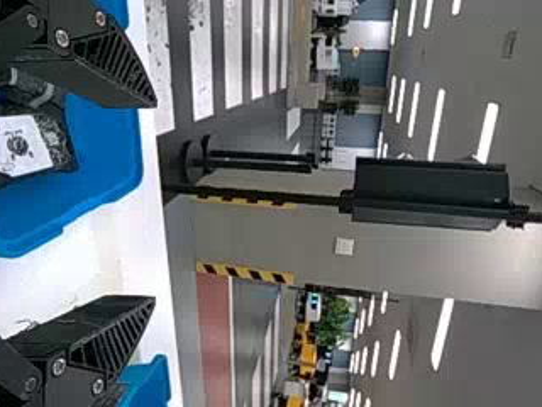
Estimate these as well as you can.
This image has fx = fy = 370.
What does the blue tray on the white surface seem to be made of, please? It seems to be made of plastic.
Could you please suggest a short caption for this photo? Sideways gripper view of an indoor space
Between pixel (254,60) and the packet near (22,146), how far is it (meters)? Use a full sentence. The real-world distance between the packet near (22,146) and pixel (254,60) is approximately 4.04 m.
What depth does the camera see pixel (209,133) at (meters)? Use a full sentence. The distance between the lens and pixel (209,133) is 3.05 m.
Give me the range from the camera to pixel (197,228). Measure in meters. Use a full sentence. The depth of pixel (197,228) is 2.85 m.
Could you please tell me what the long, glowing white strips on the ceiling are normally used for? They are normally used to light up the room.
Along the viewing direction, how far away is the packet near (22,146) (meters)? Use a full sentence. The packet near (22,146) has a depth from the camera of 0.37 m.
